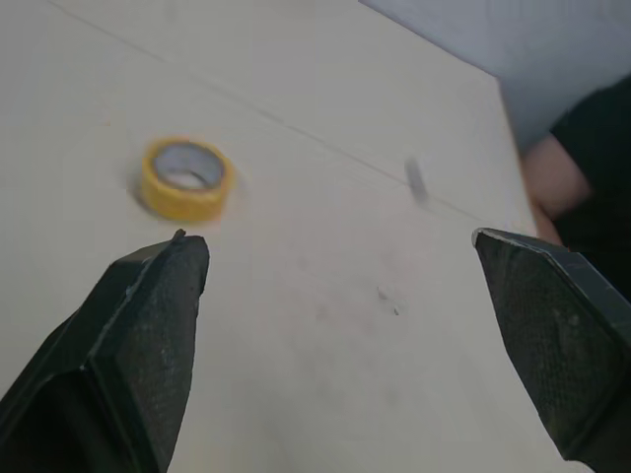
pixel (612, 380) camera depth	56 mm
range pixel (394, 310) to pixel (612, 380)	162 mm
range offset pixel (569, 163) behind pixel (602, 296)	410 mm
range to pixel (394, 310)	217 mm
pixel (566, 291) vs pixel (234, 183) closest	pixel (566, 291)
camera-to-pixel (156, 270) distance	70 mm
